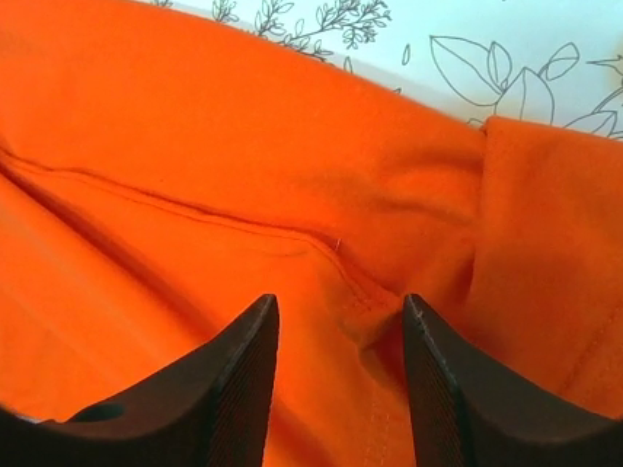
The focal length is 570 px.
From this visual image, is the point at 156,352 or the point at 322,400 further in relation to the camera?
the point at 156,352

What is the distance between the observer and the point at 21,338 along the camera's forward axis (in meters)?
0.284

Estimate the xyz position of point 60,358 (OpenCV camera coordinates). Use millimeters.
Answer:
(-117, 58, 272)

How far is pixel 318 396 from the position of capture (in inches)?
7.18

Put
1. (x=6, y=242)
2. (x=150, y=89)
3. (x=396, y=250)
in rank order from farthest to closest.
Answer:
(x=6, y=242) > (x=150, y=89) > (x=396, y=250)

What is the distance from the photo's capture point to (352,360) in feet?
0.576

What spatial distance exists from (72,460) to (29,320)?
260 millimetres

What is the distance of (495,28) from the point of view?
0.148 metres

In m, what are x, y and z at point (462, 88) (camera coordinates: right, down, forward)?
(0.042, -0.040, 0.156)

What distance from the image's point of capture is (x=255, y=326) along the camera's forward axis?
0.388 feet

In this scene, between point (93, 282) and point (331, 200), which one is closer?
point (331, 200)

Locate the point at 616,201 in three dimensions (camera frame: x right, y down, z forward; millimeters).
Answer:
(71, -7, 128)

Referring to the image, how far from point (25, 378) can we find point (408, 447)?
0.687ft

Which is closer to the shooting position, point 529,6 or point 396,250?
point 529,6

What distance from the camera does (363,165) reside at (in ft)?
0.525

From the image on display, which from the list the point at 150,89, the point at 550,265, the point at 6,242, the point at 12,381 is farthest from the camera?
the point at 12,381

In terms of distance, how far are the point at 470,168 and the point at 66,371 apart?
21.6 centimetres

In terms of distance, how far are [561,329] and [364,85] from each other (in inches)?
3.29

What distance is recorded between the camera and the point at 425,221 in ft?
0.521

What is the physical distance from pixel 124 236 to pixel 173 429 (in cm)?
16.1

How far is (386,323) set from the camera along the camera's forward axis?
16.7 centimetres

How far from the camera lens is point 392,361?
6.79 inches
